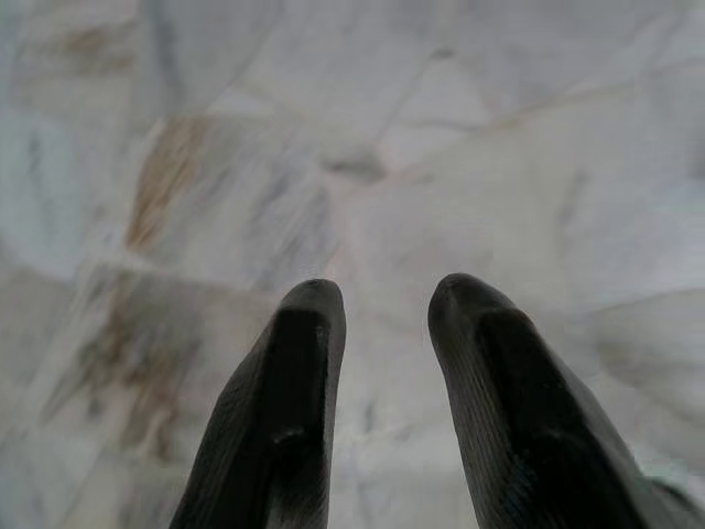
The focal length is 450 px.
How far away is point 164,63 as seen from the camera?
0.92 meters

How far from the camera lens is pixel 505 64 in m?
0.80

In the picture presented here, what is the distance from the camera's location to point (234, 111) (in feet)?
2.83

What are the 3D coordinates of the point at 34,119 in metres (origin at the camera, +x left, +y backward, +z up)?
(0.705, -0.983, 0.316)

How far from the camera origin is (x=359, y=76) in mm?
825

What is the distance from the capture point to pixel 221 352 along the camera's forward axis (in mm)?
806

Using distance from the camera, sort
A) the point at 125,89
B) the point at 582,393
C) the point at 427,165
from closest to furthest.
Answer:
the point at 582,393 < the point at 427,165 < the point at 125,89

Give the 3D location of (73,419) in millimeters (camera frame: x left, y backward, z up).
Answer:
(540, -856, -298)

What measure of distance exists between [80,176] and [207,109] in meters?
0.31

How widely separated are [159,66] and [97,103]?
6.22 inches

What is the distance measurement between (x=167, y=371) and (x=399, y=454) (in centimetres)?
44.4

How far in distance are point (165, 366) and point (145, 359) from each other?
4.4 cm

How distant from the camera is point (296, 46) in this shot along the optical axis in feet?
2.81

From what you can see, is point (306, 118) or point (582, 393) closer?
point (582, 393)

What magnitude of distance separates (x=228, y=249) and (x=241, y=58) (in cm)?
37.7

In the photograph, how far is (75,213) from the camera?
91.7 centimetres

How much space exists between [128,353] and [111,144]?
1.393ft

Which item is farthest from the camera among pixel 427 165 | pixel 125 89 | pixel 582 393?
pixel 125 89

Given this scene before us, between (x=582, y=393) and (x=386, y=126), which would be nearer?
(x=582, y=393)

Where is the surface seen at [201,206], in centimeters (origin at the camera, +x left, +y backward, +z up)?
(29.2, -84.9, 10.7)

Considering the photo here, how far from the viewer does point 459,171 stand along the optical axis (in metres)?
0.78

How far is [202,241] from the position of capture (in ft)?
2.76

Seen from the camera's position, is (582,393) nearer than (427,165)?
Yes
